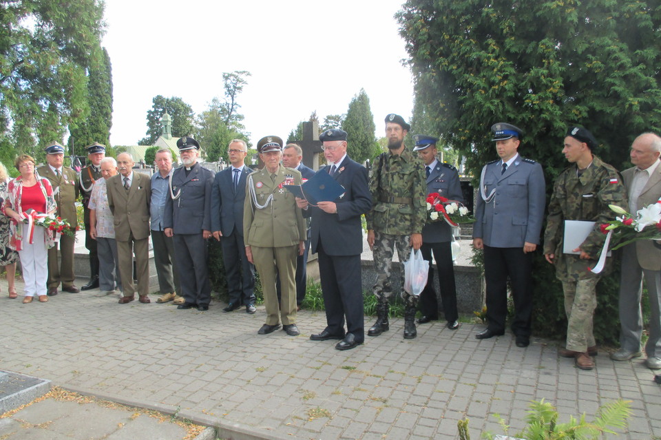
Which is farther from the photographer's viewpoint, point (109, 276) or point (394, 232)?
point (109, 276)

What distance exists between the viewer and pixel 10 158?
63.1ft

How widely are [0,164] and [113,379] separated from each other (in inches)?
183

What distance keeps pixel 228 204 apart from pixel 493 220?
10.6ft

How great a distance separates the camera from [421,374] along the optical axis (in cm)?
419

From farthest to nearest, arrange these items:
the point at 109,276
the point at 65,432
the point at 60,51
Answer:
the point at 60,51
the point at 109,276
the point at 65,432

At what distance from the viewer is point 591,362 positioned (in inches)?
166

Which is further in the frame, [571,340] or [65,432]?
[571,340]

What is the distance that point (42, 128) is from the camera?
870 inches

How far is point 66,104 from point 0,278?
16.9 m

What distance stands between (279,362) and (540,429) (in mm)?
2718

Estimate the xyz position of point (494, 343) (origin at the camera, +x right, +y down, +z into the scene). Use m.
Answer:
(1.59, 1.20, 4.94)

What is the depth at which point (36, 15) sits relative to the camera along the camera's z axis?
22.0 meters

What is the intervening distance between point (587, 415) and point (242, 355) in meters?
2.87

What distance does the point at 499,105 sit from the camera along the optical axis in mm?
4711

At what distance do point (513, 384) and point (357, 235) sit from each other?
1.90 meters

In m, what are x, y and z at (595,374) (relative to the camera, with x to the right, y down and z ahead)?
(2.14, 1.24, 4.09)

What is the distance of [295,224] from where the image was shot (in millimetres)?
5426

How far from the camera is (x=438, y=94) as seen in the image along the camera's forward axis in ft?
17.1

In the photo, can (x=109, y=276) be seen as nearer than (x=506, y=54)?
No

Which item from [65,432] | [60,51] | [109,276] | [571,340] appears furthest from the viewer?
[60,51]

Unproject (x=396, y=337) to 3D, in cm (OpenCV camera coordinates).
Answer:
(69, 121, 525)

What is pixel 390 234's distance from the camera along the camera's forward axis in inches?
203
